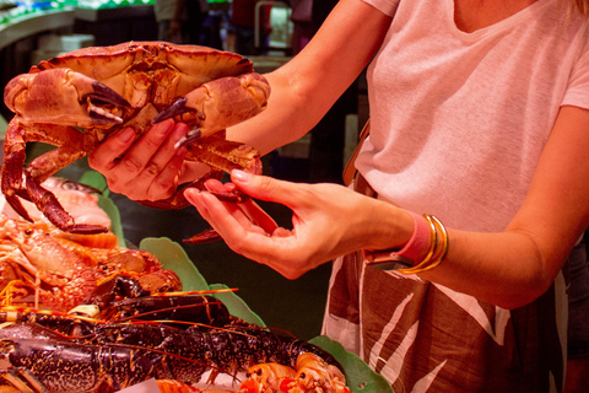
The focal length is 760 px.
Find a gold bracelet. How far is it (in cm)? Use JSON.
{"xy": [430, 256], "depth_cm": 61.9}
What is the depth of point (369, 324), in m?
0.837
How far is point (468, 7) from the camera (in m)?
0.744
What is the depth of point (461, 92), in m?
0.734
